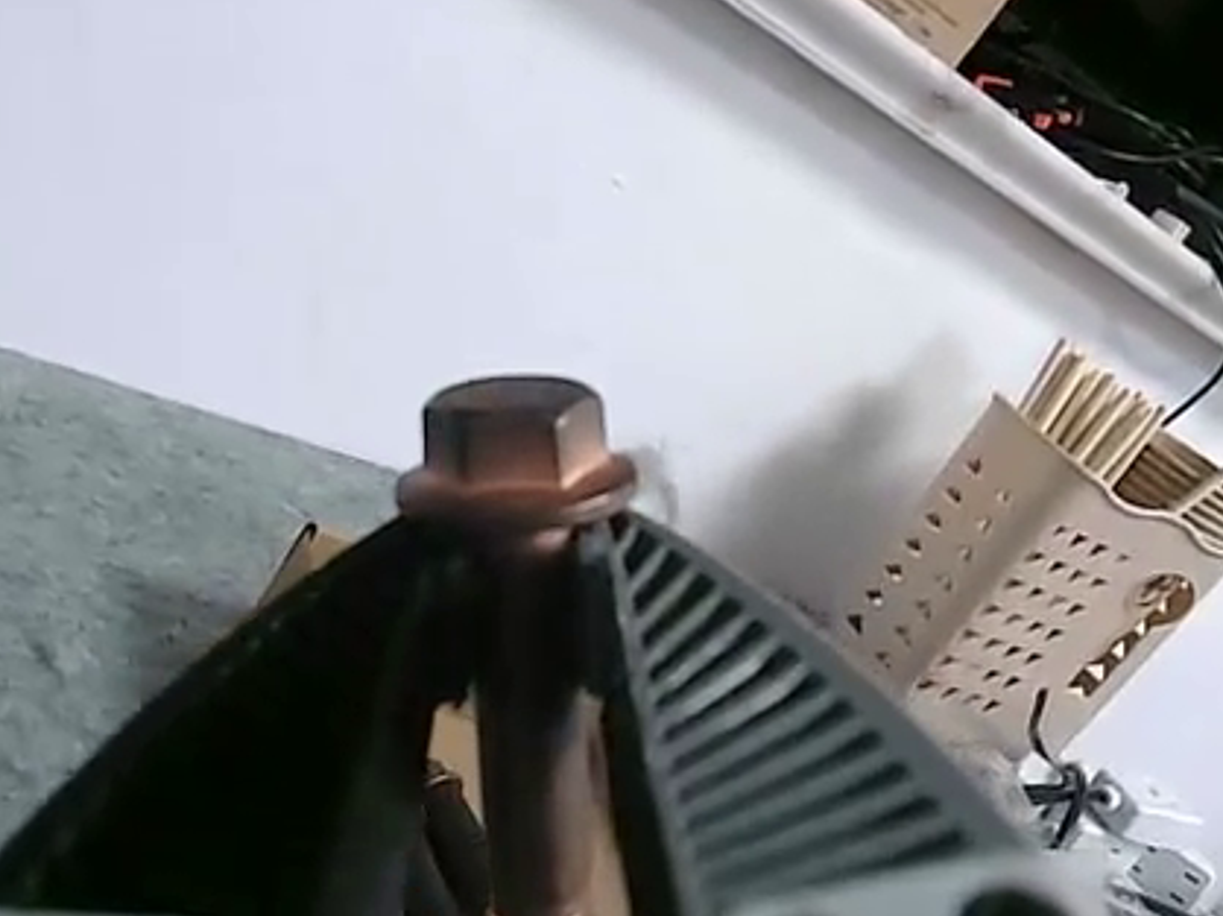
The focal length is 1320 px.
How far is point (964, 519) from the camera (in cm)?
58.1
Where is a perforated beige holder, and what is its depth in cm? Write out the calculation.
Position in the image: (1045, 554)
Edge pixels: (931, 484), (1150, 651)
Span in pixels = sqrt((1150 - 931)**2 + (651 - 484)**2) = 275 px
Real span ~ 12.3 cm
Distance from the camera = focal length * real span / span in pixels = 1320 * 12.3 / 275 = 59.0 cm
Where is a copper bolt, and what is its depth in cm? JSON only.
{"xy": [516, 645], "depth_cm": 11.4}
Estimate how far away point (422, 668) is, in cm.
10.7
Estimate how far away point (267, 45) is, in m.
0.449
